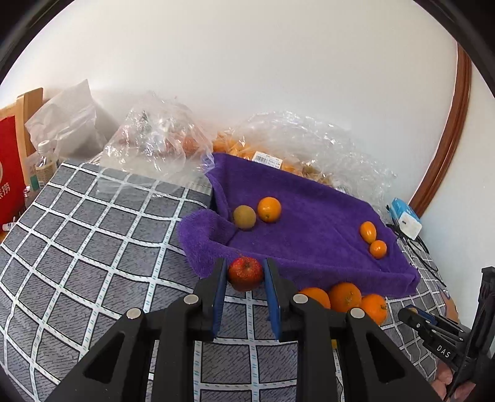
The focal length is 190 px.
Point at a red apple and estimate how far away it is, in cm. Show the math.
Location: (245, 274)
Edge pixels: (242, 256), (248, 291)
Size in the image = sqrt((248 - 242)^2 + (291 - 256)^2) = 36 px
Physical size: about 2.2 cm
Distance from the camera = focal length * physical size / size in the image = 190 * 2.2 / 36 = 11.6 cm
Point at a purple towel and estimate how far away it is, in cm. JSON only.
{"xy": [309, 216], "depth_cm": 28.9}
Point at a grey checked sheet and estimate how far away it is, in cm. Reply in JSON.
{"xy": [92, 247], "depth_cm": 13.7}
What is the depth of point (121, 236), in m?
0.161
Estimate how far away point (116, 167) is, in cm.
21.7
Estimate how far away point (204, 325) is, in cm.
6.6
